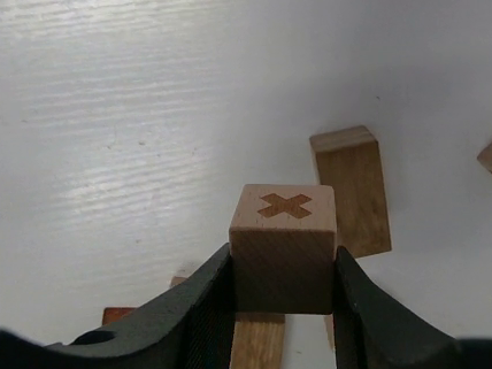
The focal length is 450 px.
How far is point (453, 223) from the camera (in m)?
0.258
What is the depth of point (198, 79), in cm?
21.6
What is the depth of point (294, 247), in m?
0.127
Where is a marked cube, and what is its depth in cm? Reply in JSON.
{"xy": [283, 227], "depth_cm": 12.5}
